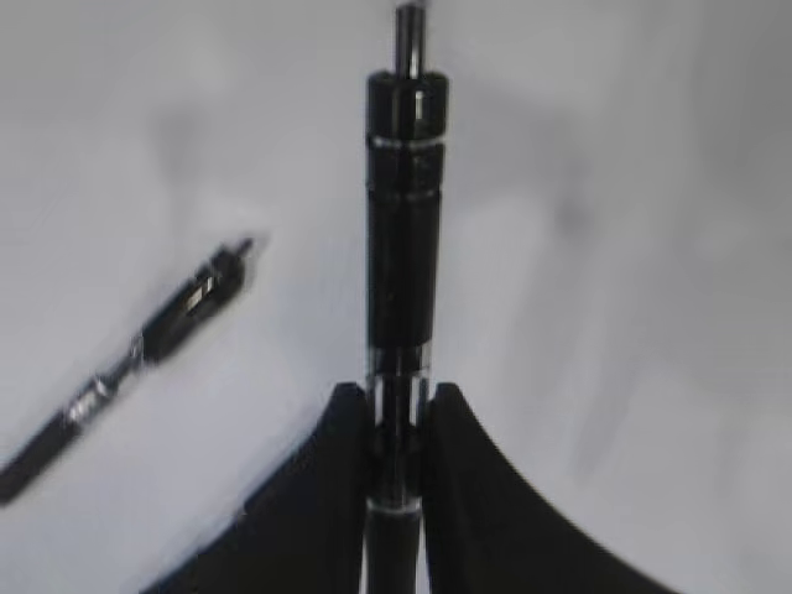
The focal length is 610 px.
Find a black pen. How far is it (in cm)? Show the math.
Position in the image: (401, 222)
Endpoints: (366, 297), (434, 297)
Size in the image = 434 - 366 = 68 px
Real size: about 1.1 cm
Depth = focal length * real size / size in the image = 610 * 1.1 / 68 = 9.9 cm
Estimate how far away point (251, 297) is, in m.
0.226
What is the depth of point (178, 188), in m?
0.223
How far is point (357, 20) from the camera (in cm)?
21.5
